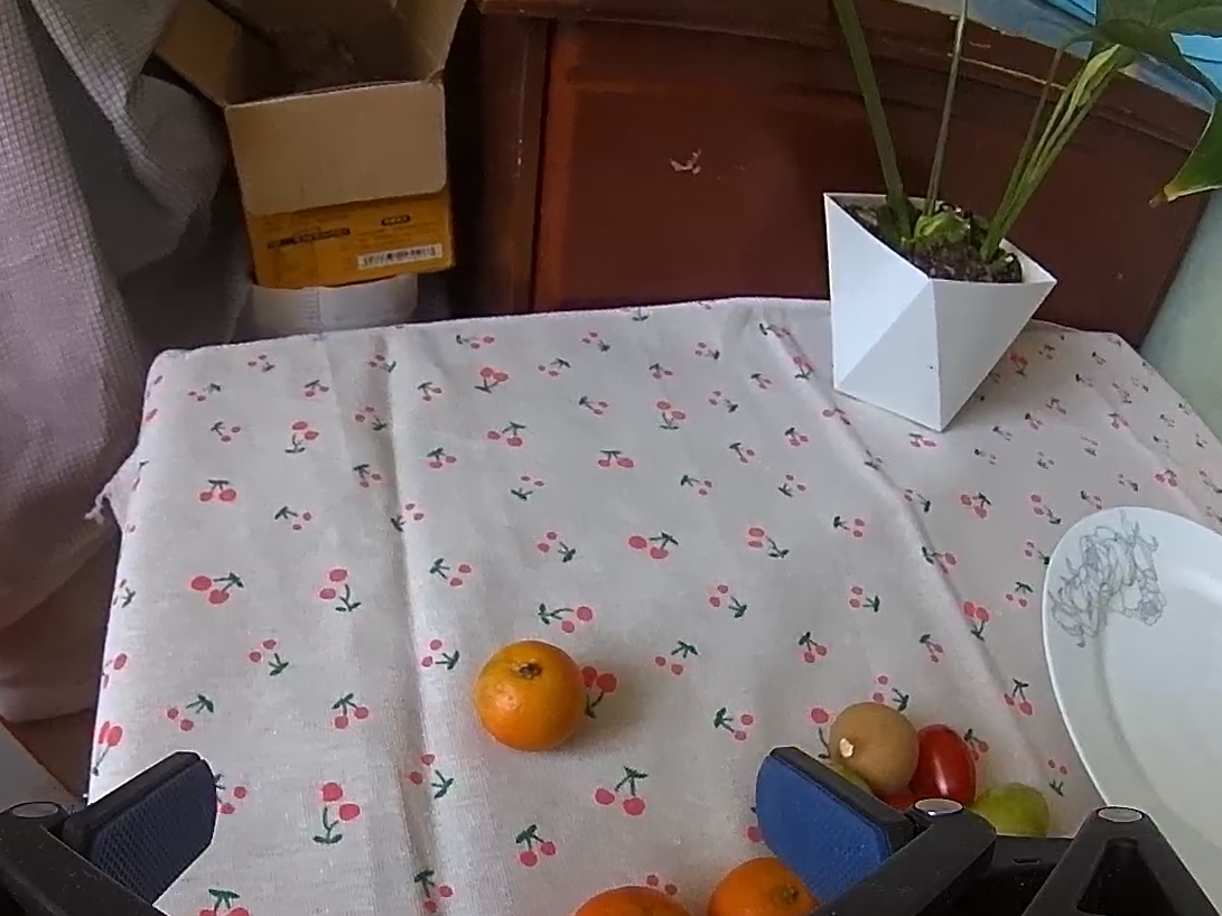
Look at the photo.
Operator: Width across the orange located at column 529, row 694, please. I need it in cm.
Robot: About 3.2 centimeters.
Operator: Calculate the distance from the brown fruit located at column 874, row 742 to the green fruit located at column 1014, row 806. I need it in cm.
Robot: About 4.9 centimeters.
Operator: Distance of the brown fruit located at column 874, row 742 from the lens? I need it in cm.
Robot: About 21.9 centimeters.
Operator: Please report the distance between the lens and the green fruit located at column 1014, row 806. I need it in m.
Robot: About 0.201 meters.
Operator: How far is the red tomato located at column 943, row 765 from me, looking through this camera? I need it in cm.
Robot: About 22.1 centimeters.
